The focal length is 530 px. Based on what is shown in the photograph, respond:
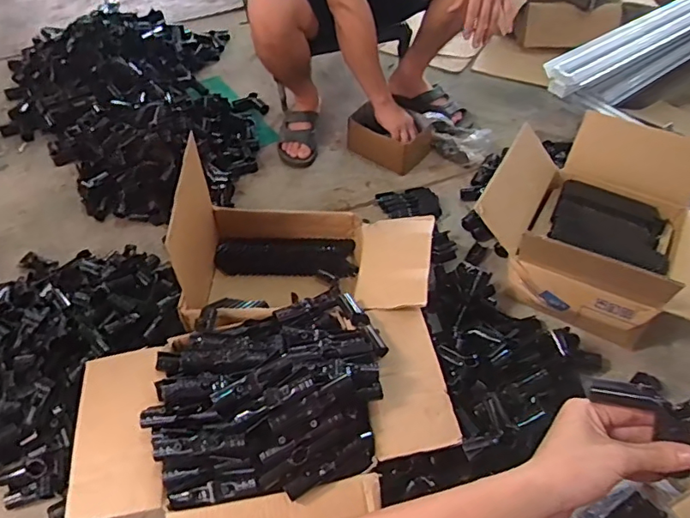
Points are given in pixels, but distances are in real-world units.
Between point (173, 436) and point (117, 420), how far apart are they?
0.111 m

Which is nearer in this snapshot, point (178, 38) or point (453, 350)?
point (453, 350)

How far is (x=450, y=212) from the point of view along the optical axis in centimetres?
128.9

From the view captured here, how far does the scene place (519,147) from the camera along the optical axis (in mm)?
1107

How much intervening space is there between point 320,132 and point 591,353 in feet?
3.032

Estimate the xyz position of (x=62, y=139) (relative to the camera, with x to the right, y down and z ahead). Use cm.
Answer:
(-76.6, -32.4, 143.1)

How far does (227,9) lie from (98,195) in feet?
3.435

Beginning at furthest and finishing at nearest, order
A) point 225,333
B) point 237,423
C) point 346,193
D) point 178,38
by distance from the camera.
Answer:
point 178,38 → point 346,193 → point 225,333 → point 237,423

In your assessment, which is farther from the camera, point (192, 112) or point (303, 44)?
point (192, 112)

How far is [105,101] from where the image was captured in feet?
4.799

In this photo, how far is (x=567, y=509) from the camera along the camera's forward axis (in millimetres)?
408

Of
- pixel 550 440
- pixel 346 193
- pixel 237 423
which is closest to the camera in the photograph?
pixel 550 440

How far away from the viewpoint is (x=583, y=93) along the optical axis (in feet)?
4.352

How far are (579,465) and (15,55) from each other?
6.603 ft

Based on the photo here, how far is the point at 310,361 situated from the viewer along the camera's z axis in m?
0.801

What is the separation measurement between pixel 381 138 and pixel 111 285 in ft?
2.389

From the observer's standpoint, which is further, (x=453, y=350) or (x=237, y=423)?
(x=453, y=350)

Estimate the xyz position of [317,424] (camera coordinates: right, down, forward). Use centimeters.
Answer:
(-3.9, 23.6, 75.3)

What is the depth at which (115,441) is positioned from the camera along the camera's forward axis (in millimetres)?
791

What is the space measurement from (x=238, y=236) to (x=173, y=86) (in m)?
0.679

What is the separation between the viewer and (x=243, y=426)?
75.5 centimetres

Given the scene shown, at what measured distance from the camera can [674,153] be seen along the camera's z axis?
1177mm

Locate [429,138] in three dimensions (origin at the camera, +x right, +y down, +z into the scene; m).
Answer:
(0.221, -0.317, 1.385)
